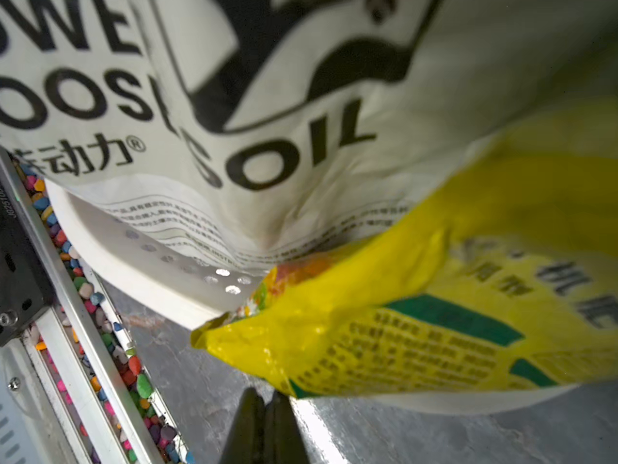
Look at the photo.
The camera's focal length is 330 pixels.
the surface at x=153, y=370 depth value:
22.2 cm.
measured depth of the surface at x=53, y=88:
6.9 cm.
the surface at x=119, y=346 ↔ the surface at x=153, y=370 distance:
4.9 cm.
the surface at x=7, y=136 z distance from camera:
7.8 cm.
camera proximity the surface at x=21, y=30 vs the surface at x=216, y=390:
The surface at x=21, y=30.
the surface at x=40, y=256 depth (from camera):
23.6 cm.
